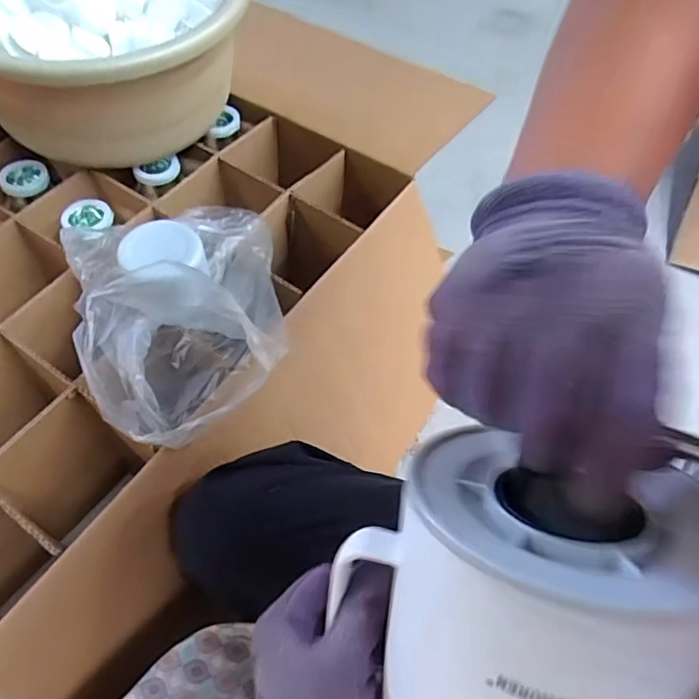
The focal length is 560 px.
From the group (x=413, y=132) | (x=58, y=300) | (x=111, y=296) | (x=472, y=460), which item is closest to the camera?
(x=472, y=460)

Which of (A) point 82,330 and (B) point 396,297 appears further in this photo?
(B) point 396,297

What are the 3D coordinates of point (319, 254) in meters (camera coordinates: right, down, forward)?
(-0.040, -0.115, 0.730)

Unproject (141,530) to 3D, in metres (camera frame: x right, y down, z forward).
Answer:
(-0.181, 0.160, 0.461)

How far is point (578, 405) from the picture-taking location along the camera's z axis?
0.182 m

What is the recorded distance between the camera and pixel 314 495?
444 mm

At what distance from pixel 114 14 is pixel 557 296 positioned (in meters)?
0.694

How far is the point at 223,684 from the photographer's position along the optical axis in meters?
0.407

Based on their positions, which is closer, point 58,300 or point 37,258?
point 58,300

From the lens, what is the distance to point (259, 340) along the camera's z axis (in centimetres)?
46.3

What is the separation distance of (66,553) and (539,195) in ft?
1.406

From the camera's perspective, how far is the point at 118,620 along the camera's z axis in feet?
1.474

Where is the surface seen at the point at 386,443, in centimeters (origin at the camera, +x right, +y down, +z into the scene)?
(4.8, 13.1, 74.5)

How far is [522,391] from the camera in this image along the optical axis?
0.190 meters

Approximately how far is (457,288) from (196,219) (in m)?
0.516

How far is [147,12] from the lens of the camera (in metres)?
0.700

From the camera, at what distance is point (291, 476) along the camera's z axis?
1.516ft

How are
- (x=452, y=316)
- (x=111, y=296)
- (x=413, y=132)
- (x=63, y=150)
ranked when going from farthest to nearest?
(x=413, y=132)
(x=63, y=150)
(x=111, y=296)
(x=452, y=316)

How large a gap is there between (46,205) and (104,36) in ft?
0.667

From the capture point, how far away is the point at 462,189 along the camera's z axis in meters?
1.293

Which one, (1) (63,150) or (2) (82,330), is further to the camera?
(1) (63,150)

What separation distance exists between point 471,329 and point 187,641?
36.1 cm

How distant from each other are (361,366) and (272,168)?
12.38 inches
